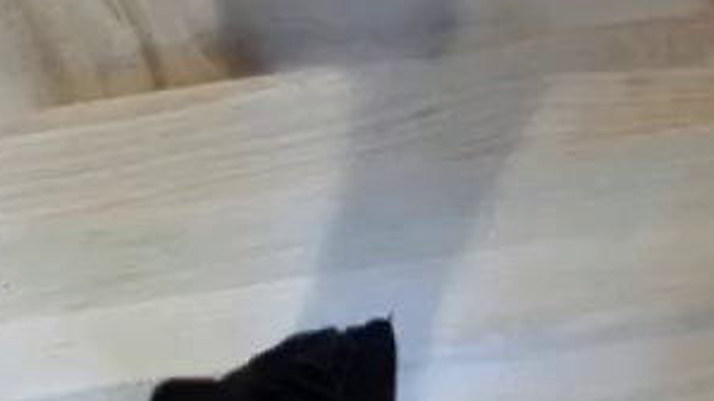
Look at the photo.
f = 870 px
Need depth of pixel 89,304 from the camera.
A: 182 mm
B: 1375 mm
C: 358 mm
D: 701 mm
C
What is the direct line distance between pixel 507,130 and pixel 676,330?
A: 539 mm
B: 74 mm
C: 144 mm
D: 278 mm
C
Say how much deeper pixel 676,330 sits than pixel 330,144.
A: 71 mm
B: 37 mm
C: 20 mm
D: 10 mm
A
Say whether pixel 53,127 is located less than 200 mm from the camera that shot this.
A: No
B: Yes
A
